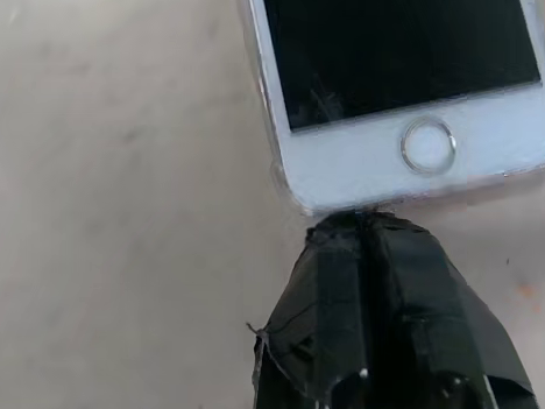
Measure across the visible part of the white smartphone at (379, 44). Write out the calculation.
True span ≈ 6.0 cm
Edge pixels: (259, 69), (536, 12)
Apparent span = √((536 - 259)² + (69 - 12)²) = 283 px
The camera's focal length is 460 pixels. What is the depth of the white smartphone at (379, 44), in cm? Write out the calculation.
Depth = focal length × true span / apparent span = 460 × 6.0 / 283 = 9.8 cm
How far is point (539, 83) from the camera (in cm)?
9.5
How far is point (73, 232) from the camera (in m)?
0.10
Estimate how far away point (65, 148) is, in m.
0.10
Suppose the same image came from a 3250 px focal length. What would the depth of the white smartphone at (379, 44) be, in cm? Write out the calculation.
Depth = focal length × true span / apparent span = 3250 × 6.0 / 283 = 68.9 cm
